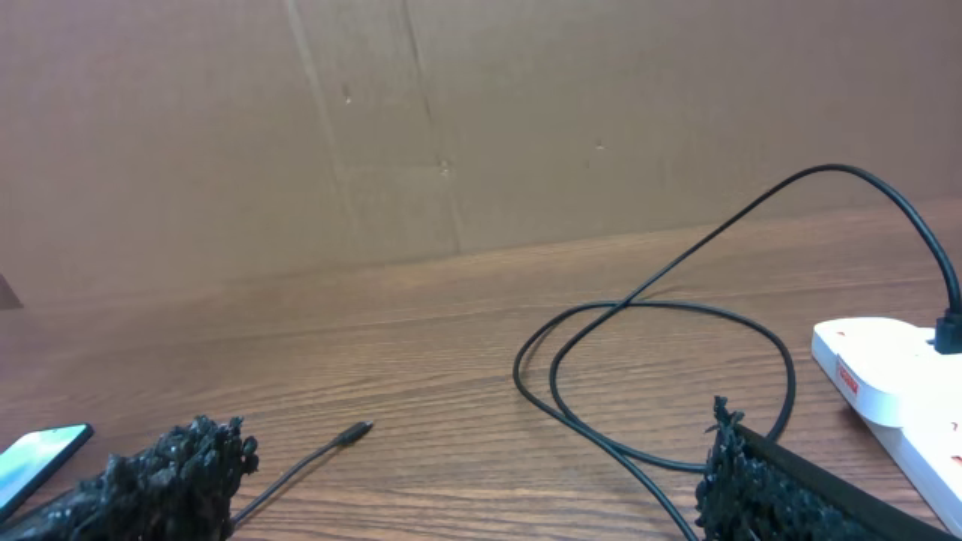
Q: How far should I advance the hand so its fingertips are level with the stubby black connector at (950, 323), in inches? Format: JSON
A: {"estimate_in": 6.4}
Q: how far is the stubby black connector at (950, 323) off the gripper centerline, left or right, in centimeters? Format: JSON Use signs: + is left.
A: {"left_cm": -26.2}
